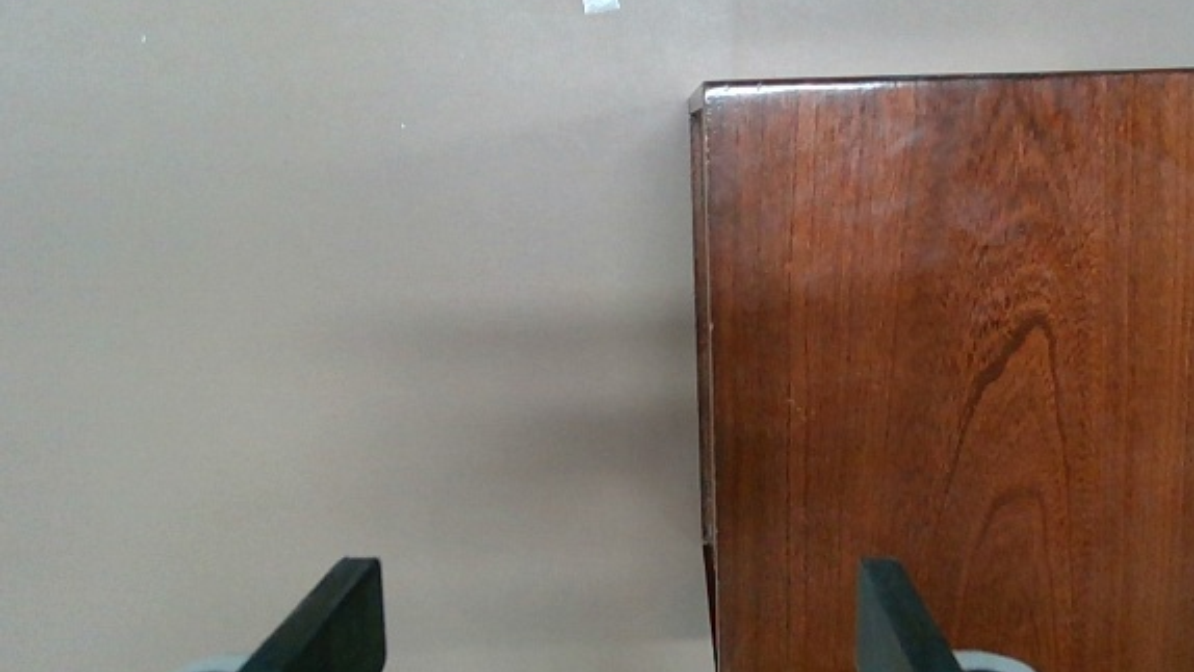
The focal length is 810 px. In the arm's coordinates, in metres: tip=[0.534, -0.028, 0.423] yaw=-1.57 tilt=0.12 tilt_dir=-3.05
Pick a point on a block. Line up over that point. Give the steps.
Block: pixel (968, 277)
Spot straight below the gripper: (651, 245)
Gap right in the image ~ 0.152 m
Gap up in the image ~ 0.017 m, after correcting for the viewing angle (in raw pixels, the point is below the landing spot)
Image right, in the arm's axes = (cos(yaw), sin(yaw)) = (cos(-1.57), sin(-1.57)) = (0.001, -1.000)
Image up, in the arm's axes = (-sin(yaw), cos(yaw)) = (1.000, 0.001)
Move = gap right * image right + gap up * image up = 0.152 * (0.001, -1.000) + 0.017 * (1.000, 0.001) = (0.017, -0.152) m
New position = tip + move = (0.534, -0.028) + (0.017, -0.152) = (0.551, -0.180) m
Distance to move = sqrt(0.017**2 + (-0.152)**2) = 0.153 m
Lined up before moving (within 0.02 m)? 0.153 >= 0.02, so no
